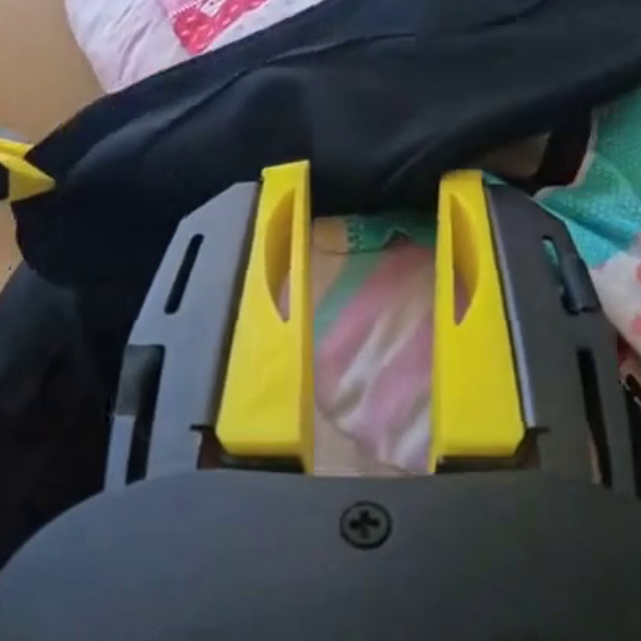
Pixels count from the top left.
the surface at (7, 114) farther than the surface at (382, 326) by ... 87.8 cm.
sensor-to-surface at (621, 163) distance ... 14.9 cm.
the surface at (564, 174) camera distance ... 15.8 cm.
farther from lens, the surface at (18, 68) or the surface at (111, 46) ... The surface at (18, 68).
the surface at (605, 220) camera depth ... 14.6 cm.
dist the surface at (111, 46) to the surface at (18, 68) ... 92.4 cm.
